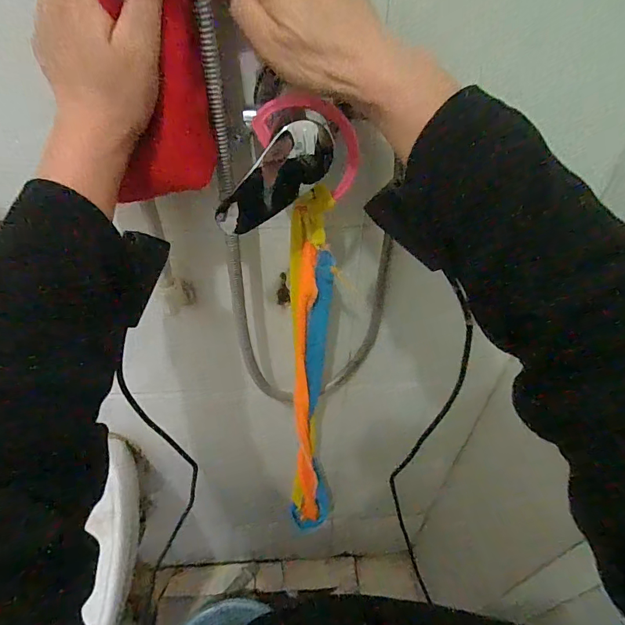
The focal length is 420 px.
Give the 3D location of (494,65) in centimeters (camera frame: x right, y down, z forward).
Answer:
(25.2, -34.2, 57.9)

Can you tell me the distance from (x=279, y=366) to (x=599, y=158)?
18.71 inches

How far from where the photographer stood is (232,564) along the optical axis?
4.145 feet

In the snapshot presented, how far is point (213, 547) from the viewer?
125.9cm

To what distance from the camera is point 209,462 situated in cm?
83.7

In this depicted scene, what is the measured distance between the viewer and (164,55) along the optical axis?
0.263m

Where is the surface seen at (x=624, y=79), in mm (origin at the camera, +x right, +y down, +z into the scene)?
(313, -234, 420)

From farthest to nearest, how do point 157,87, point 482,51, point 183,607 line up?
point 183,607 → point 482,51 → point 157,87

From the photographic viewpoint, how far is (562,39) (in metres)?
0.486

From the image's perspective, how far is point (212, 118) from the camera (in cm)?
31.6

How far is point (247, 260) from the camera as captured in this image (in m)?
0.498

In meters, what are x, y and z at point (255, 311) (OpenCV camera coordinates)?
(-0.076, -0.001, 0.557)

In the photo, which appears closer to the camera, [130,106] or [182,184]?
[130,106]

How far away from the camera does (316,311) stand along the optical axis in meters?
0.448

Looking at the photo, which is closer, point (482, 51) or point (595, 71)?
point (595, 71)

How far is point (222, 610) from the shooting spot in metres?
1.010

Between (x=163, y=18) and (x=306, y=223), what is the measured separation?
176 mm

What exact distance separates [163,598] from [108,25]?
143.8 centimetres

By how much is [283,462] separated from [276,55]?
0.714 metres

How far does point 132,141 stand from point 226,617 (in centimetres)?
111.2

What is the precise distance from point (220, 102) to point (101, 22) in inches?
3.58

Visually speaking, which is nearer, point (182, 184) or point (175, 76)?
point (175, 76)

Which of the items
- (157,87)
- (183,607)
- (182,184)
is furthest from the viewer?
(183,607)
